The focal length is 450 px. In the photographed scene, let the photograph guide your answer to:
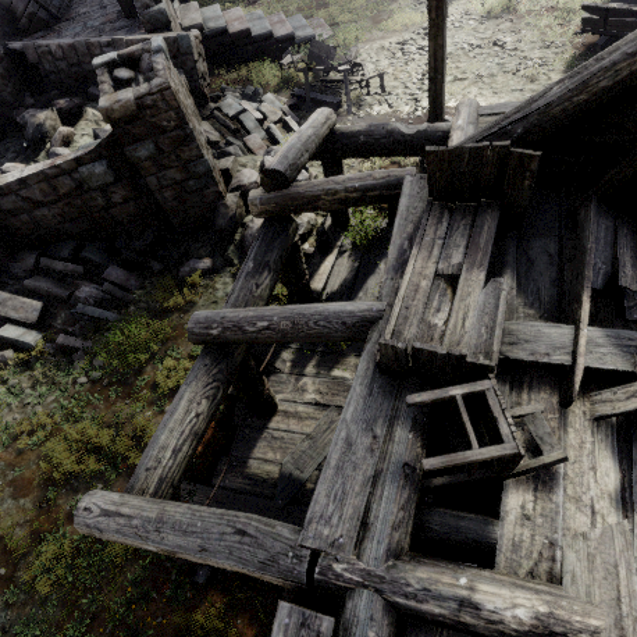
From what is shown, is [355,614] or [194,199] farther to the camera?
[194,199]

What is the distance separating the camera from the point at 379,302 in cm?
431

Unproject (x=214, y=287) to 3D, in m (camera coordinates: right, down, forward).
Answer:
(-2.23, -0.63, 9.76)

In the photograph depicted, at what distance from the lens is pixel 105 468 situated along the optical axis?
7.19 m

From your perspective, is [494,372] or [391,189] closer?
[494,372]

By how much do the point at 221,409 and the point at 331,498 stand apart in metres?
4.81

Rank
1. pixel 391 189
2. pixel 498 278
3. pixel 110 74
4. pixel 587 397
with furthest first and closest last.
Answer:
pixel 110 74 → pixel 391 189 → pixel 498 278 → pixel 587 397

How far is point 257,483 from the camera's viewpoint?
259 inches

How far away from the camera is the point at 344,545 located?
2.93 meters

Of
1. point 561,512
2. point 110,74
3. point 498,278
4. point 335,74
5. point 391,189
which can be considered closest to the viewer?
point 561,512

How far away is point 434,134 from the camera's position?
7.40 metres

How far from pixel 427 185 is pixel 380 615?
437 cm

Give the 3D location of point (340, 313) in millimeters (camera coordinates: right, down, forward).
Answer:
(218, -31, 4400)

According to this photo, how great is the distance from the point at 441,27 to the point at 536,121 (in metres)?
5.10

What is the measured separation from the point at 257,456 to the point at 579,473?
4.82 metres

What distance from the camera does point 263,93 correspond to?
50.5 ft

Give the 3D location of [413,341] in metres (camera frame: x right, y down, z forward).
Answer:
(0.81, 0.21, 3.75)

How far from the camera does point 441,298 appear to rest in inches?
159

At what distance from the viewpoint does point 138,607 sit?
19.4 ft

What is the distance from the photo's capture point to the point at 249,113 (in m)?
12.9

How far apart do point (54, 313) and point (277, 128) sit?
795 cm

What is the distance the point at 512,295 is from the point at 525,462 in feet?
5.46

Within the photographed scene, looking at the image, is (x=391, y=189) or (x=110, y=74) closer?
(x=391, y=189)
